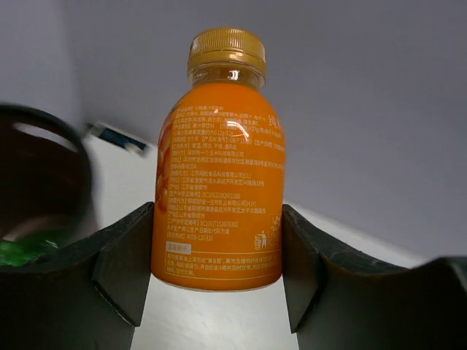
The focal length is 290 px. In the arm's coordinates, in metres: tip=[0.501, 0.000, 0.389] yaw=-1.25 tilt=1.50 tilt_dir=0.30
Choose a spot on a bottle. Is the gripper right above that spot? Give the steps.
Bottle: pixel (221, 156)
Spot straight below the gripper: (217, 209)
Gap right in the picture ≈ -0.011 m
Gap up in the picture ≈ -0.004 m
Picture right, in the arm's axes = (cos(yaw), sin(yaw)) = (cos(-1.25), sin(-1.25)) = (0.315, -0.949)
Picture up, in the arm's axes = (-sin(yaw), cos(yaw)) = (0.949, 0.315)
Move = gap right × picture right + gap up × picture up = -0.011 × (0.315, -0.949) + (-0.004) × (0.949, 0.315) = (-0.007, 0.009) m
Target = tip + move = (0.501, 0.000) + (-0.007, 0.009) = (0.494, 0.009) m
Distance to move = √((-0.007)² + 0.009²) = 0.011 m
Lined up (within 0.02 m)? 0.011 < 0.02, so yes
